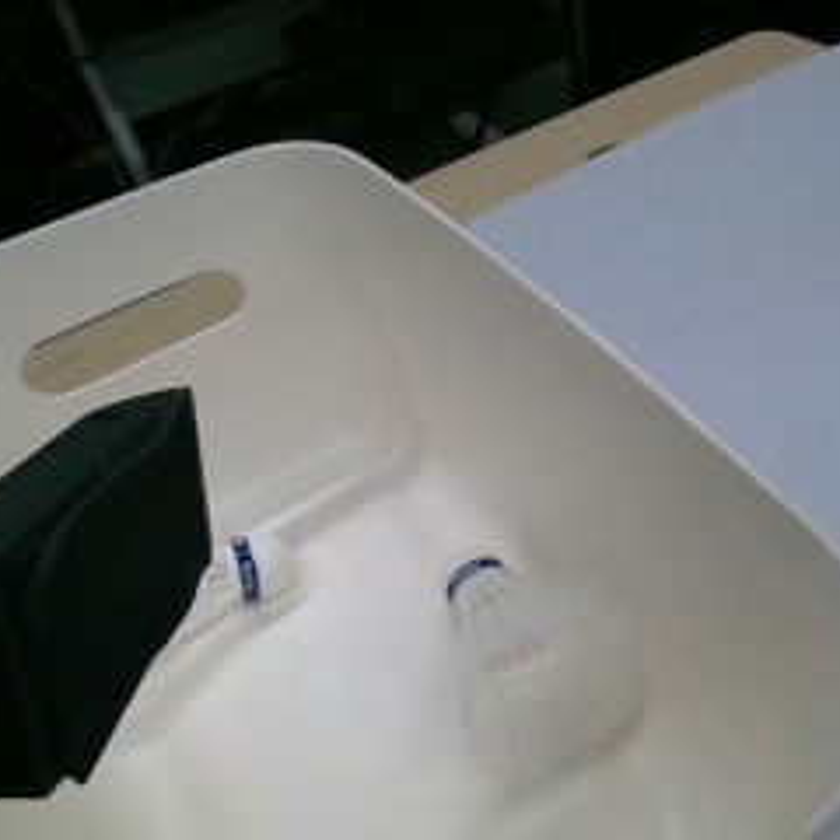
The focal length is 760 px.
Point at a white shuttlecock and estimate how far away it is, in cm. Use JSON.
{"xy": [554, 705], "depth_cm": 25.8}
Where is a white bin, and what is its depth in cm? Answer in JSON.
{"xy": [432, 425], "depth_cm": 32.8}
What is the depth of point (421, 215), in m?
0.232
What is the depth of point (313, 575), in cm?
31.5
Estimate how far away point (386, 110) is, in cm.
117.4
